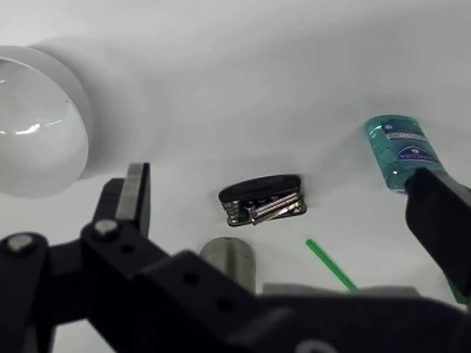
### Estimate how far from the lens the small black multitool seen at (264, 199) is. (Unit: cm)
49.6 cm

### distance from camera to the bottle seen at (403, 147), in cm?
40.6 cm

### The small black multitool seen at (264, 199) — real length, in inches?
3.4 in

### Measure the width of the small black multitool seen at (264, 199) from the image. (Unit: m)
0.046 m

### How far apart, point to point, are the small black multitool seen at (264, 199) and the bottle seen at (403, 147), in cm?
14.8 cm

